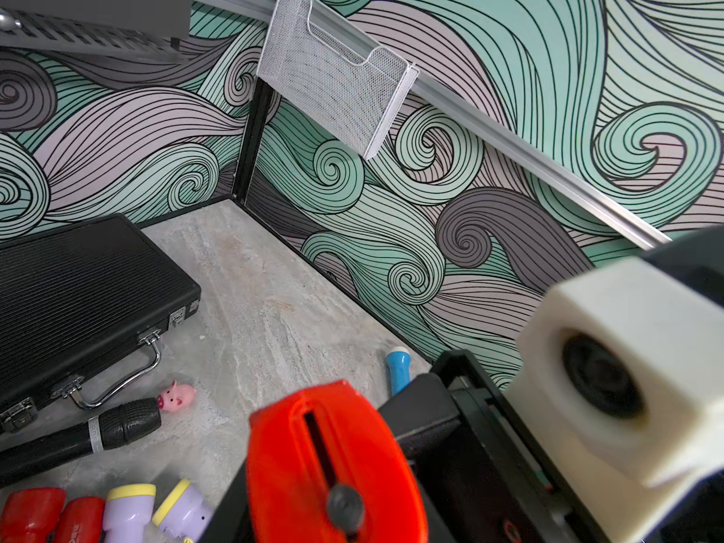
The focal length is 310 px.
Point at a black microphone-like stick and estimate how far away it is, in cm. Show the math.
Location: (26, 456)
Endpoints: (22, 444), (33, 476)
Size in pixels = √((33 − 22)² + (476 − 444)²) = 34 px
True size ≈ 3.3 cm
Depth = focal length × true size ÷ size in pixels = 310 × 3.3 ÷ 34 = 30.1 cm
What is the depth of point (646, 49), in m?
0.411
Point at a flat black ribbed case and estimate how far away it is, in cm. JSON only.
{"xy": [26, 322], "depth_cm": 35.9}
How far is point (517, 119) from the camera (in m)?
0.505
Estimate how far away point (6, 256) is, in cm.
39.7
